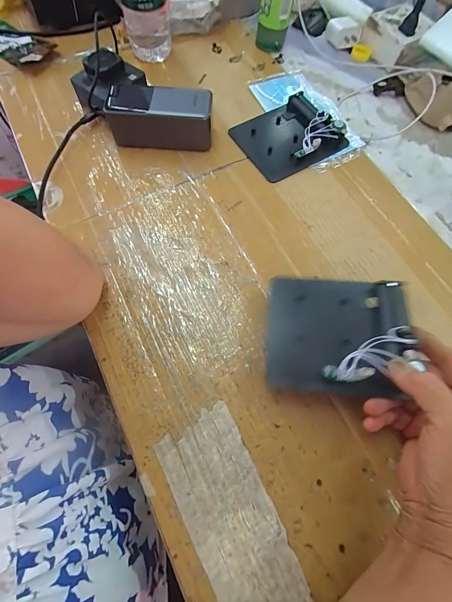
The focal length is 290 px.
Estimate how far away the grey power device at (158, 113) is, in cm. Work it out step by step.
Opposite edges: (104, 114), (211, 121)
True span ≈ 13.9 cm
Apparent span = sqrt((211 - 104)^2 + (121 - 114)^2) = 107 px
Depth = focal length * true span / apparent span = 290 * 13.9 / 107 = 37.7 cm
